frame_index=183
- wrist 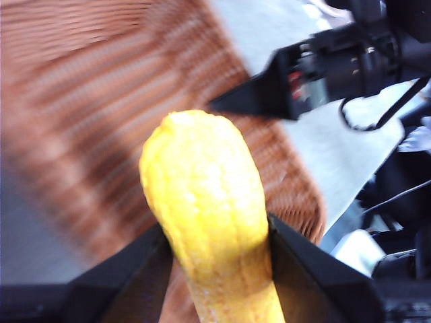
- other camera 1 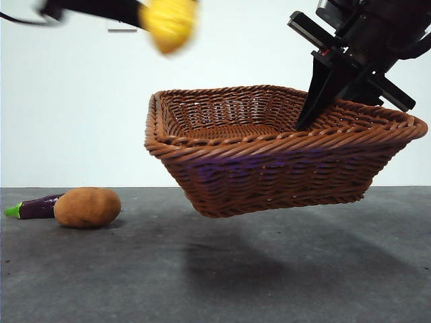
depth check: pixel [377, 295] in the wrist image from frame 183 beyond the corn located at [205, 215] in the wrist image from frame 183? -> no
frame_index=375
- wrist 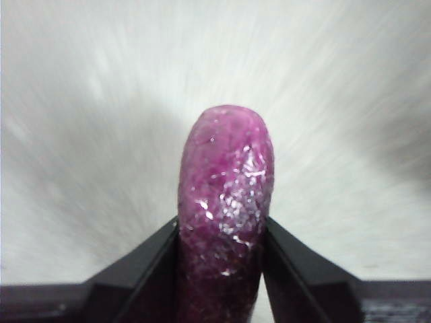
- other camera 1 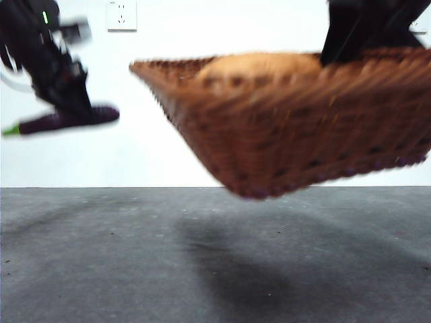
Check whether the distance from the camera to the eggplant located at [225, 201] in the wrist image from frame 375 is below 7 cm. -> no
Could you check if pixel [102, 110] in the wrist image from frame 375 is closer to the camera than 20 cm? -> no
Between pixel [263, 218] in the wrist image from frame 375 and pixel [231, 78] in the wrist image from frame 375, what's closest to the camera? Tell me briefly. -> Closer: pixel [263, 218] in the wrist image from frame 375
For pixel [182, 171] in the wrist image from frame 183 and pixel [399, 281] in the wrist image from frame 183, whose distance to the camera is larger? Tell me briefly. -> Pixel [182, 171] in the wrist image from frame 183.
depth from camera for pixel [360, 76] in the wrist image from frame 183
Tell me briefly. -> About 26.3 cm from the camera.
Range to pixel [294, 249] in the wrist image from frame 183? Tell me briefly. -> The depth is 11.0 cm.
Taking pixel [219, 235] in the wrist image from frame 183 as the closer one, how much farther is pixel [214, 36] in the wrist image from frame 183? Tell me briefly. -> It's 18.7 cm deeper.
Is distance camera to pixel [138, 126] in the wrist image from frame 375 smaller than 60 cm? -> yes
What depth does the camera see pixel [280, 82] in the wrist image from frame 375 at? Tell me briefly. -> Depth: 31.0 cm.
